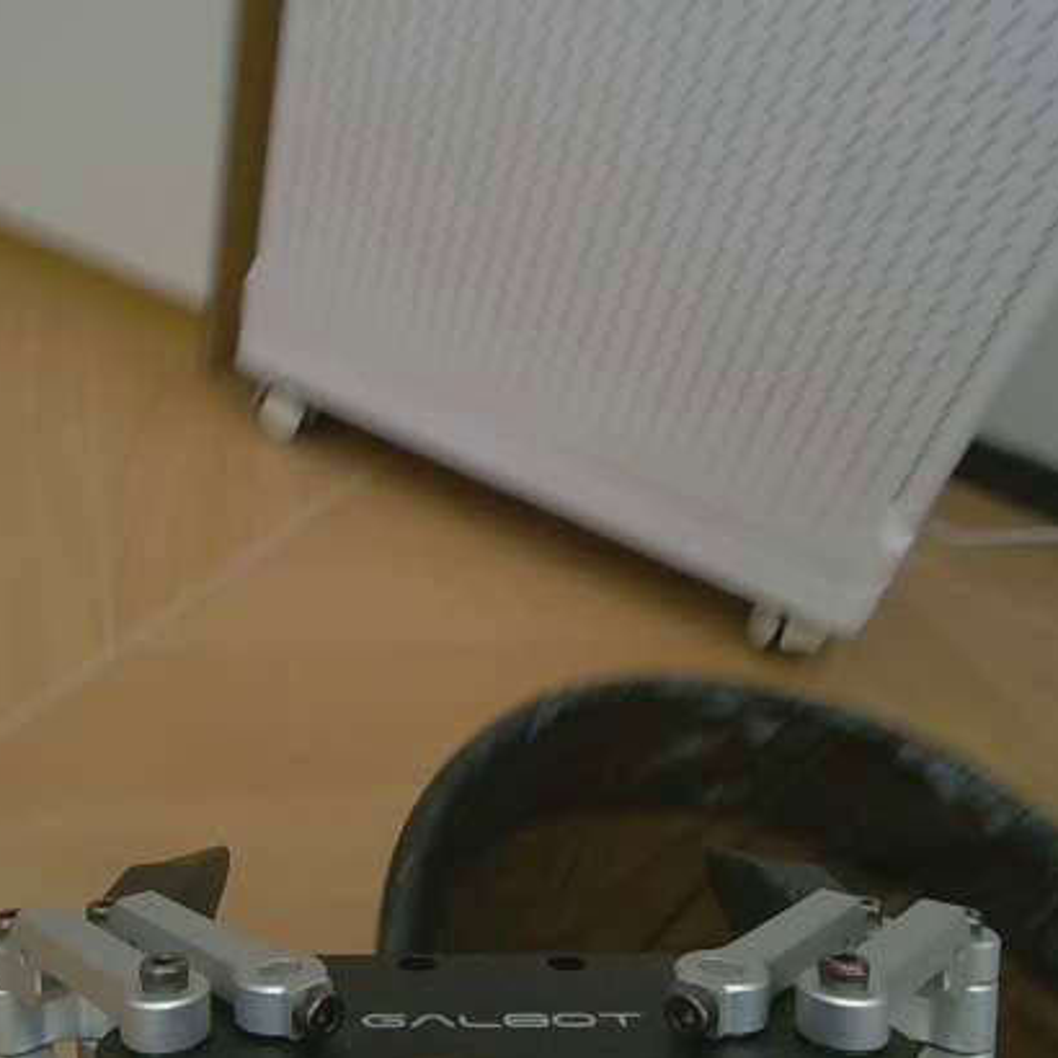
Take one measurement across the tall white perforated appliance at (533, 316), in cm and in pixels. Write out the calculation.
Real size: about 58.0 cm
Endpoints: (246, 316), (1038, 316)
Size in pixels = 1038 - 246 = 792 px
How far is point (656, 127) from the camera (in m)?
0.64
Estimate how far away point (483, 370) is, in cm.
77.8
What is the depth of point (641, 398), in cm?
72.5
